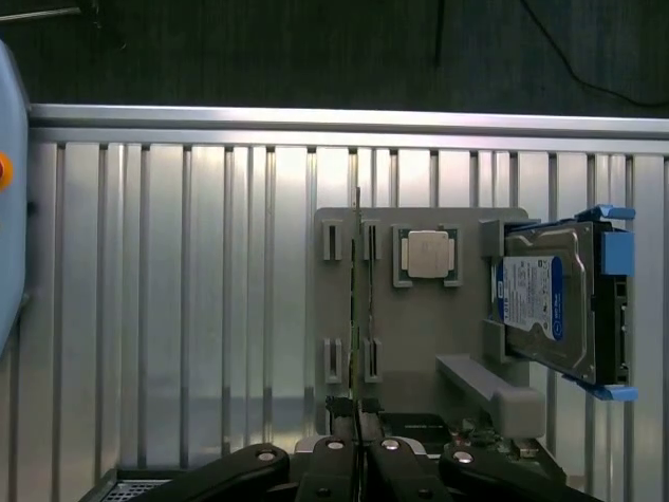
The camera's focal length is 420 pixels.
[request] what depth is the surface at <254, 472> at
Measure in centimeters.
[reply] 9.2 centimeters.
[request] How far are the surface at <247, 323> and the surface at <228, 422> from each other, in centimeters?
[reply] Just about 9.5 centimeters.
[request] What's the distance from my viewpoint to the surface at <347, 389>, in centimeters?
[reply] 38.8 centimeters.
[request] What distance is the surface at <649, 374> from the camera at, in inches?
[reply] It's roughly 16.3 inches from the lens.
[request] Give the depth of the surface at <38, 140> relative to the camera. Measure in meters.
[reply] About 0.391 meters from the camera.
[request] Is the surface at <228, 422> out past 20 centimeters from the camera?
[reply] yes
